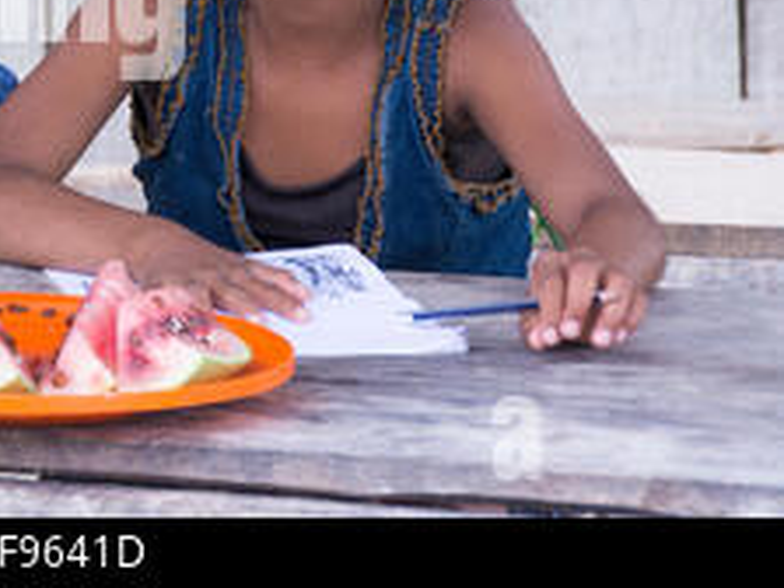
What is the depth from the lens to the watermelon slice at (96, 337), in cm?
362.8
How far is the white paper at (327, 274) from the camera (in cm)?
381.2
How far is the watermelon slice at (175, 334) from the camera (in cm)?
363.3
